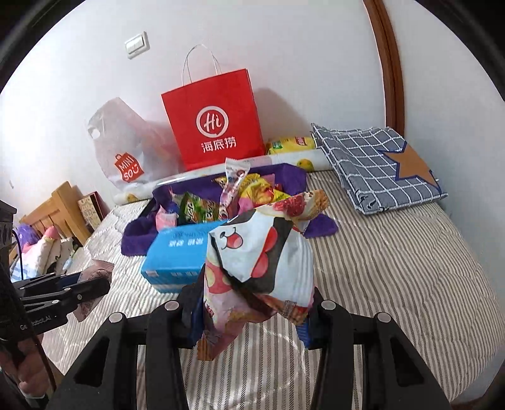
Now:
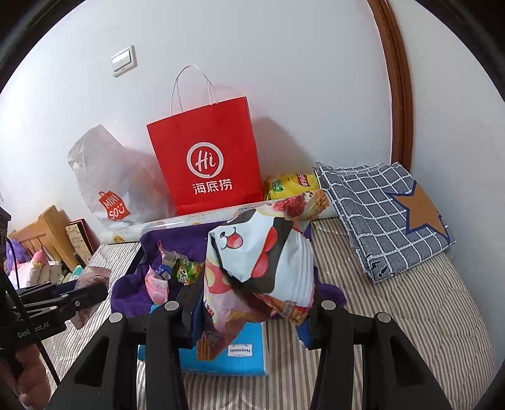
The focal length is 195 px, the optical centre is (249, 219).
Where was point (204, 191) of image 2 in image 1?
[211, 149]
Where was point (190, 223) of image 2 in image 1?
[198, 176]
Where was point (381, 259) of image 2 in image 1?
[369, 194]
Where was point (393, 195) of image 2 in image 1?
[384, 152]
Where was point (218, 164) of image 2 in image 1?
[224, 124]
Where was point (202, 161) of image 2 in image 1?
[210, 122]
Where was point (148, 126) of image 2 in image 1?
[163, 95]
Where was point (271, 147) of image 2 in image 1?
[272, 114]
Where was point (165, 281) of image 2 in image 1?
[173, 215]
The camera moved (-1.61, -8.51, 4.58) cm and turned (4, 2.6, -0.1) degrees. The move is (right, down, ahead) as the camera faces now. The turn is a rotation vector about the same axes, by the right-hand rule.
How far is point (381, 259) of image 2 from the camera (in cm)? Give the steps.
Match in image 1: (369, 194)
Lens distortion: too large to triangulate
Estimated depth: about 25.5 cm
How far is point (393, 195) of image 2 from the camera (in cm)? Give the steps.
Match in image 1: (384, 152)
Lens distortion: too large to triangulate
Estimated depth: about 36.2 cm
